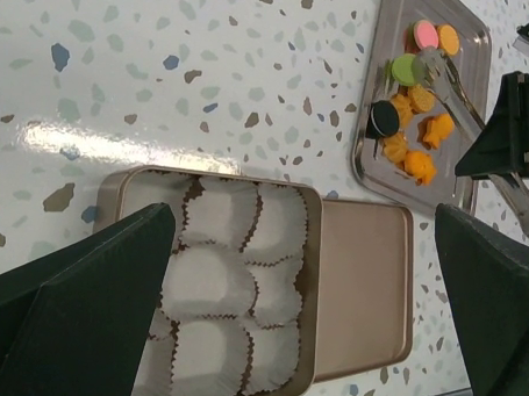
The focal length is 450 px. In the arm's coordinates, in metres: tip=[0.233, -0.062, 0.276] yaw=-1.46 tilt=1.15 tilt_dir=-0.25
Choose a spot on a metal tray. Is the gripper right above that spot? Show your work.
Metal tray: pixel (364, 318)
Where the gripper would land: (96, 213)
Gap right in the image ≈ 0.295 m
Gap up in the image ≈ -0.116 m
Image right, in the arm's axes = (cos(yaw), sin(yaw)) = (cos(-1.46), sin(-1.46)) = (0.111, -0.994)
Image up, in the arm's axes = (-sin(yaw), cos(yaw)) = (0.994, 0.111)
Move = gap right · image right + gap up · image up = 0.295 · (0.111, -0.994) + (-0.116) · (0.994, 0.111) = (-0.083, -0.306) m
New position = tip + move = (0.233, -0.062) + (-0.083, -0.306) = (0.150, -0.368) m
Length of the move = √((-0.083)² + (-0.306)²) = 0.317 m
Lined up (within 0.02 m)? 0.317 ≥ 0.02, so no
